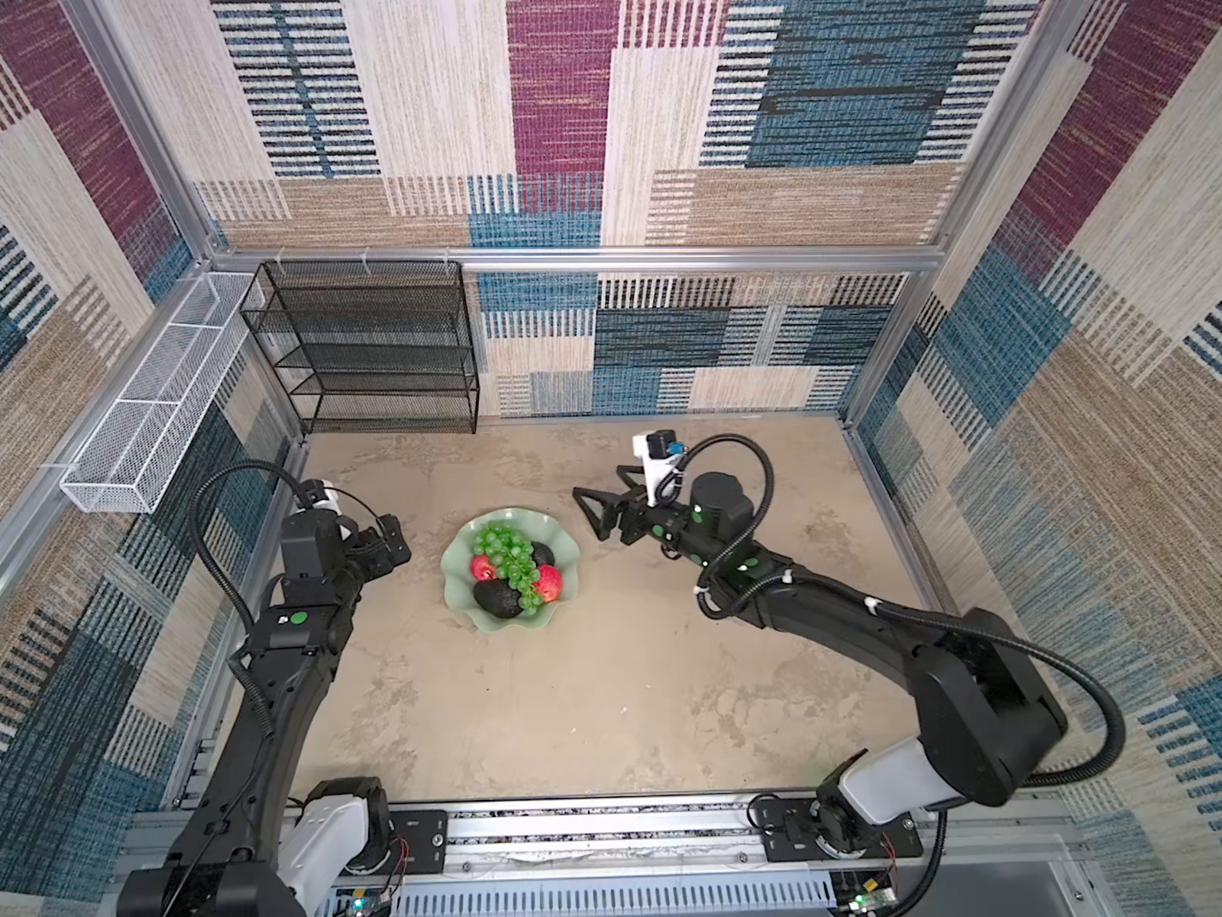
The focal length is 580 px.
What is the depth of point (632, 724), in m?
0.849
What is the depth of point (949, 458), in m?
0.978
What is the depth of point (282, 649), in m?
0.539
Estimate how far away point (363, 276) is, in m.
0.959
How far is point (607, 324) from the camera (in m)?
1.104
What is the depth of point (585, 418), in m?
1.273
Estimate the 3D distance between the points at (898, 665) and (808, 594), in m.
0.107
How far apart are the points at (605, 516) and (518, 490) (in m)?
0.425
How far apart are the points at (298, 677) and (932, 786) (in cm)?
58.3
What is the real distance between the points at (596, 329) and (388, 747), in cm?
79.6
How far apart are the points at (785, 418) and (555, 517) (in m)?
0.608
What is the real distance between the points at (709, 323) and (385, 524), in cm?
72.1
